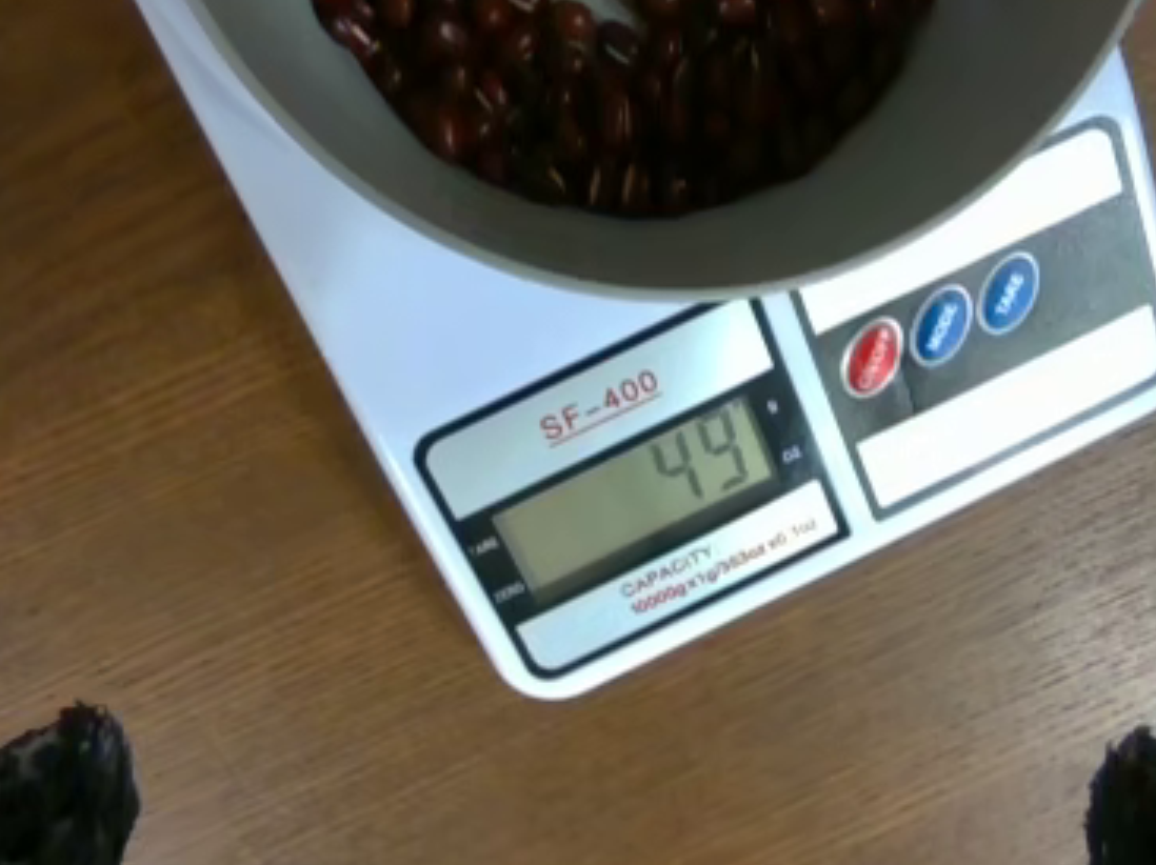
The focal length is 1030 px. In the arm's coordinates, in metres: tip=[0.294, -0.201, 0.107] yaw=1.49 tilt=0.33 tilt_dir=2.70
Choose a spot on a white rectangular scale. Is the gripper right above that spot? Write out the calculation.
White rectangular scale: at (1005, 396)
Going straight down, the gripper lands at: (563, 526)
Error right in the image ≈ 0.087 m
Error up in the image ≈ 0.024 m
Image right, in the arm's axes = (cos(yaw), sin(yaw)) = (cos(1.49), sin(1.49)) = (0.081, 0.997)
Image up, in the arm's axes = (-sin(yaw), cos(yaw)) = (-0.997, 0.081)
Move = error right × image right + error up × image up = 0.087 × (0.081, 0.997) + 0.024 × (-0.997, 0.081) = (-0.017, 0.089) m
Target = tip + move = (0.294, -0.201) + (-0.017, 0.089) = (0.277, -0.112) m
Length of the move = √((-0.017)² + 0.089²) = 0.091 m
Lined up (within 0.02 m)? 0.091 ≥ 0.02, so no
